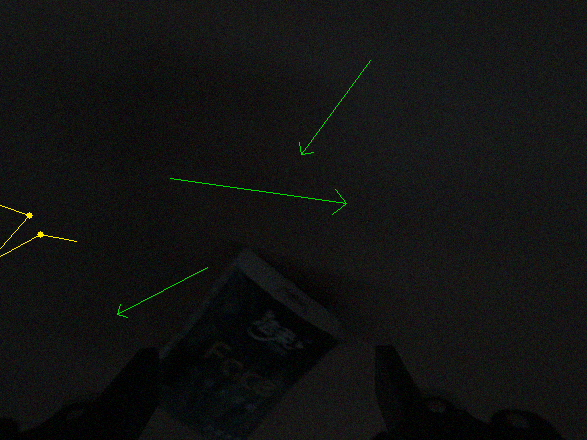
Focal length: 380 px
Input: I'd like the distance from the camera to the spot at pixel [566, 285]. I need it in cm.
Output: Roughly 16.7 cm.
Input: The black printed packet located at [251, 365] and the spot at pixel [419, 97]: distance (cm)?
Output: About 12.2 cm apart.
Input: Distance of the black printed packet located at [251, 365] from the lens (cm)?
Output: That's 14.7 cm.
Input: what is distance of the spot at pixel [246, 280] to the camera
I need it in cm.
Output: I'd estimate 14.0 cm.
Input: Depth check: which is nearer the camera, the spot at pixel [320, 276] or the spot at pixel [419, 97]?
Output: It's the spot at pixel [419, 97].
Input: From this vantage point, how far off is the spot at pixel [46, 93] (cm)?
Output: The camera is 13.7 cm from the spot at pixel [46, 93].
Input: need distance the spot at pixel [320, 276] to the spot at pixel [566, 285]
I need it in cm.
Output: It comes to 11.1 cm.
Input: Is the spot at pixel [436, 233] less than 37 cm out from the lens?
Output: yes
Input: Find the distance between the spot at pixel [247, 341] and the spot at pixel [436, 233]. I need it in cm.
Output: Somewhere around 8.9 cm.
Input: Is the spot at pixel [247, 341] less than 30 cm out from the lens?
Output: yes
